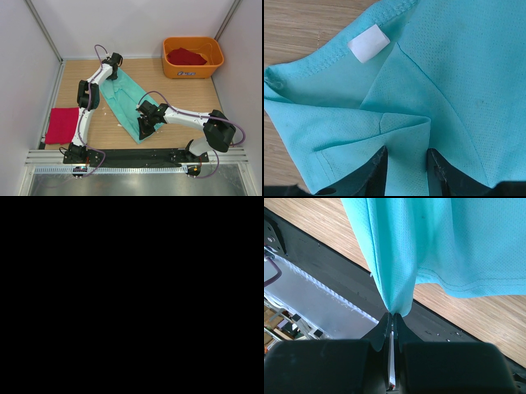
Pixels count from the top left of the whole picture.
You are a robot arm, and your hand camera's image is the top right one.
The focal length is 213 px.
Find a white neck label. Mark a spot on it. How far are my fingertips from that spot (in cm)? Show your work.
Where the fingertips would meet: at (408, 153), depth: about 14.9 cm
White neck label: at (369, 43), depth: about 13.3 cm
Ahead = object depth - fingertip depth = 13.3 - 14.9 = -1.6 cm
Right of the fingertips: about -2.5 cm
Down from the fingertips: about -7.1 cm
Distance = sqrt(ahead^2 + right^2 + down^2) = sqrt((-1.6)^2 + (-2.5)^2 + (-7.1)^2) = 7.7 cm
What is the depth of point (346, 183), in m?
0.086
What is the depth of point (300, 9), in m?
0.147
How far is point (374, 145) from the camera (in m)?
0.152
